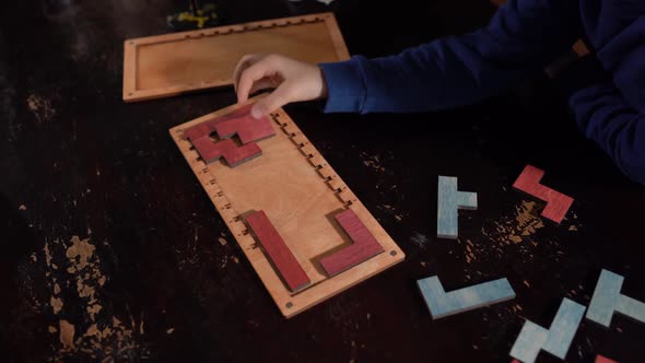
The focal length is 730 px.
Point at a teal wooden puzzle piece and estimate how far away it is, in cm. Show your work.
Location: (462, 296)
Edges: (423, 297), (514, 292)
Span in pixels = sqrt((514 - 423)**2 + (297 - 292)**2) = 91 px
Physical span ~ 9.5 cm
Depth = focal length * physical span / span in pixels = 730 * 9.5 / 91 = 76.2 cm
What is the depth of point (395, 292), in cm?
77.0
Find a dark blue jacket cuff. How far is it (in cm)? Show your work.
Location: (344, 85)
Edges: (343, 61), (346, 112)
Span in pixels = sqrt((346 - 343)**2 + (112 - 61)**2) = 51 px
Physical span ~ 6.3 cm
Depth = focal length * physical span / span in pixels = 730 * 6.3 / 51 = 90.2 cm
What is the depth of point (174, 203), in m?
0.844
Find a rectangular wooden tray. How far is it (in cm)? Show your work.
Location: (288, 209)
Edges: (200, 117), (360, 281)
Span in pixels = sqrt((360 - 200)**2 + (281 - 117)**2) = 229 px
Physical span ~ 26.4 cm
Depth = focal length * physical span / span in pixels = 730 * 26.4 / 229 = 84.2 cm
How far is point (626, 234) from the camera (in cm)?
80.9
